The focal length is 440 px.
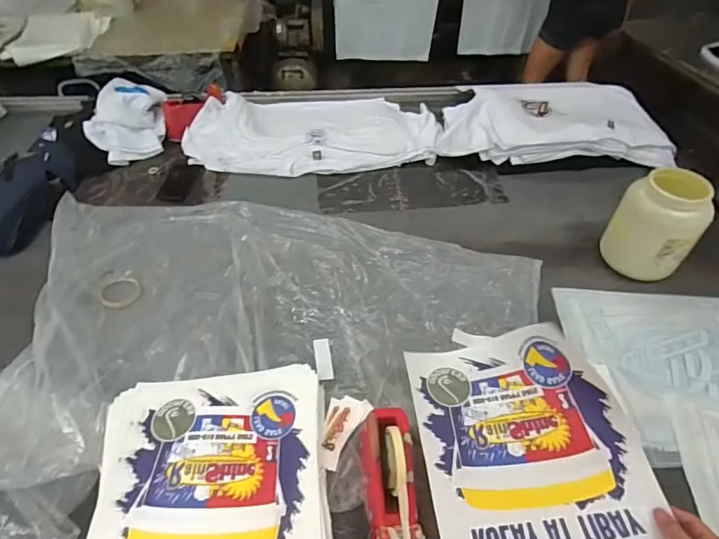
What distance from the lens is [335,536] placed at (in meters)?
0.66

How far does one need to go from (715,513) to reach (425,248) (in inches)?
27.77

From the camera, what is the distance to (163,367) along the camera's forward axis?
2.799 feet

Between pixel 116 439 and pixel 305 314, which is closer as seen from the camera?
pixel 116 439

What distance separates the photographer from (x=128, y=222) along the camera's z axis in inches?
44.32

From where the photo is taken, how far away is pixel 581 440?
669 mm

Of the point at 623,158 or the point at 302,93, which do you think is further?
the point at 302,93

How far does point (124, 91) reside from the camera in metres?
1.44

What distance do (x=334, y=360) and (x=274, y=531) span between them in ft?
0.99

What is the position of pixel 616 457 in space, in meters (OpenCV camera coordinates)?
(0.373, 0.273, 0.641)

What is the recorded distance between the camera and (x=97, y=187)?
49.13 inches

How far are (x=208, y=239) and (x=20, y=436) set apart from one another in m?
0.53

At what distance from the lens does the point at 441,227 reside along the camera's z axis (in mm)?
1152

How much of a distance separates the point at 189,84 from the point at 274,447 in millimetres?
2066

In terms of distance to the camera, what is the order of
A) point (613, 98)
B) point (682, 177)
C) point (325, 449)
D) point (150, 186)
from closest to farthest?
point (325, 449)
point (682, 177)
point (150, 186)
point (613, 98)

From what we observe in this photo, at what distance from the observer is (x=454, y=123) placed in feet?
4.61

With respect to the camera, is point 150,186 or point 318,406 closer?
point 318,406

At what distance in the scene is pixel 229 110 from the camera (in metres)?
1.43

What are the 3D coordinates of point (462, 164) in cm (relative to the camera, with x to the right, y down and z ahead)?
(31.6, -32.3, 136.1)

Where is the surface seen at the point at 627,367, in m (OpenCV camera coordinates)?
(0.527, 0.192, 0.871)

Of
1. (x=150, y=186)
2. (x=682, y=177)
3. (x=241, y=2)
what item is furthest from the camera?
(x=241, y=2)

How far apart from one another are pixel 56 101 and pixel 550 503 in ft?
6.81

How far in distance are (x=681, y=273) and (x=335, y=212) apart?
2.874ft
